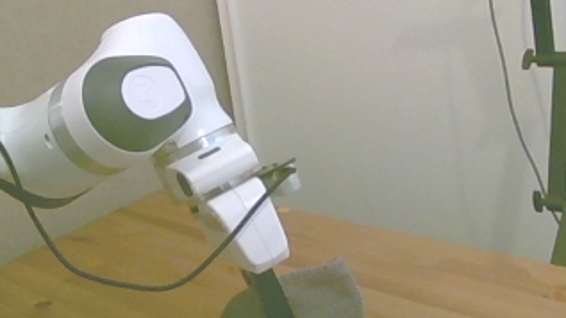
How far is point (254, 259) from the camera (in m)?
0.583
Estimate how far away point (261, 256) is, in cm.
58.4
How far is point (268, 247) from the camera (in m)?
0.586
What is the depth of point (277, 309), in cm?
66.7
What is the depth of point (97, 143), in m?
0.564
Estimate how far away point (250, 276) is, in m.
0.661
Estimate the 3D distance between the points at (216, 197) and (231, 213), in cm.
1.9
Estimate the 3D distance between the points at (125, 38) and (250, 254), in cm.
22.2
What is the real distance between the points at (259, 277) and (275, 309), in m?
0.036
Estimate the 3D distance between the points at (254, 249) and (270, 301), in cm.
10.5
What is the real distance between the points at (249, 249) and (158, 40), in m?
0.208
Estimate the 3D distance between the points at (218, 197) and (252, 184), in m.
0.031
